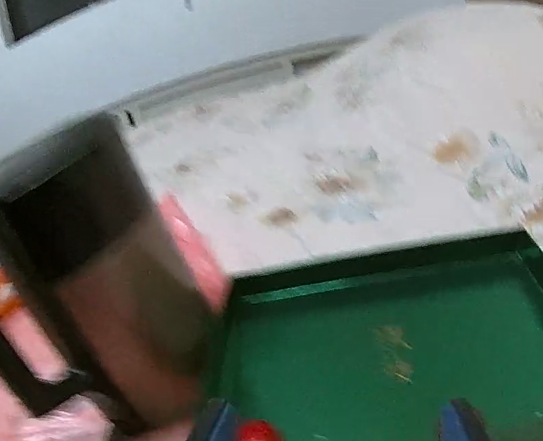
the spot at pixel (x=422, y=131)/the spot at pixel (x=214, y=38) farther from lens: The spot at pixel (x=214, y=38)
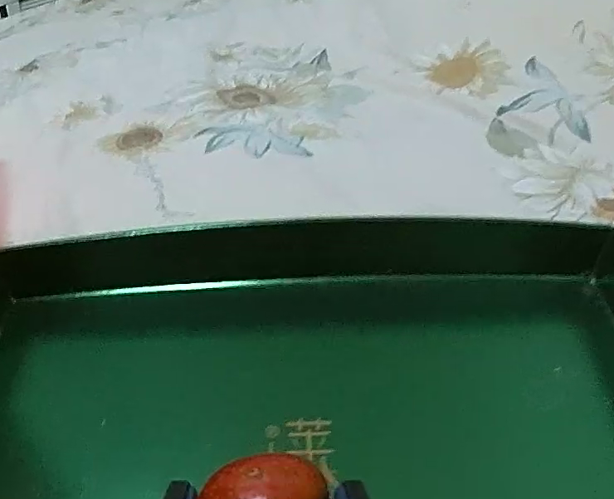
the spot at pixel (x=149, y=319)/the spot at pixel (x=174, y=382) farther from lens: The spot at pixel (x=149, y=319)
